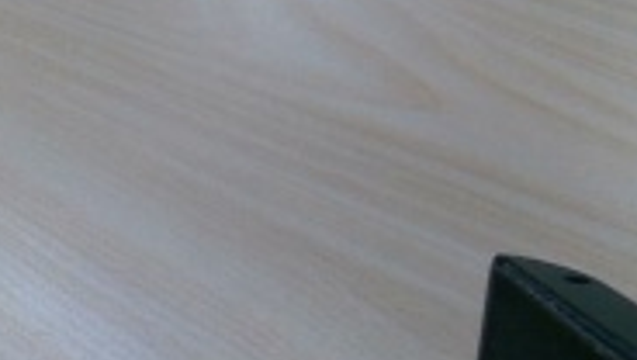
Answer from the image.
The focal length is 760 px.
Guess how far the spot at pixel <230, 46> is from the lens. Use mm. Roughly is fine. Digits only. -> 207
How far does the spot at pixel <237, 237> sit from the spot at pixel <347, 330> in mm? Roughly is fine. Digits only. -> 32
In terms of depth, which comes first from the camera: the spot at pixel <617, 347> or the spot at pixel <347, 330>? -> spot at pixel <617, 347>
i need the depth for the spot at pixel <57, 205>
Use mm. Roughly is fine. Digits only. -> 171
distance camera the spot at pixel <576, 25>
Use mm. Roughly is fine. Digits only. -> 215
Tell me how far into the scene the spot at pixel <410, 316> sits, measured from the camera. Use mm. Roughly is fine. Digits only. -> 158
The spot at pixel <237, 237> — depth in mm? Roughly is fine. Digits only. -> 168
In the actual world, the spot at pixel <57, 205> is how far from the spot at pixel <410, 316> in mm? Roughly is fine. Digits only. -> 83
